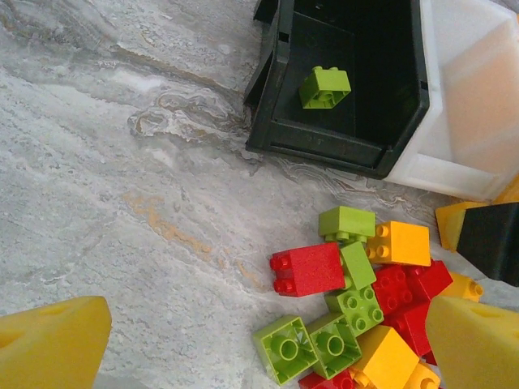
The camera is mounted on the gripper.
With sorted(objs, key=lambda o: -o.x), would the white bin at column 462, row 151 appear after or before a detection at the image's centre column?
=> before
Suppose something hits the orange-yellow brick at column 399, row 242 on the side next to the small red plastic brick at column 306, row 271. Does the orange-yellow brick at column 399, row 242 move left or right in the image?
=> right
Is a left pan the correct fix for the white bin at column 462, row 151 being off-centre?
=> no
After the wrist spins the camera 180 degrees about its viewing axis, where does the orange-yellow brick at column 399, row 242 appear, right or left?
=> left
